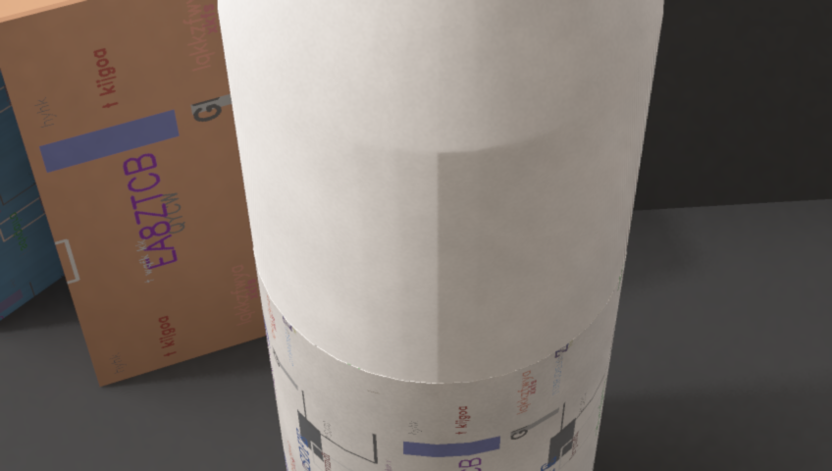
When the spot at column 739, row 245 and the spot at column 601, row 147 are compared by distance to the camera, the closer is the spot at column 601, row 147.
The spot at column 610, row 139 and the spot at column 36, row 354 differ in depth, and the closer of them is the spot at column 610, row 139.
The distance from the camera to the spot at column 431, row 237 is 307 millimetres.
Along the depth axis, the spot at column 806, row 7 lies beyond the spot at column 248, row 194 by 157 millimetres.
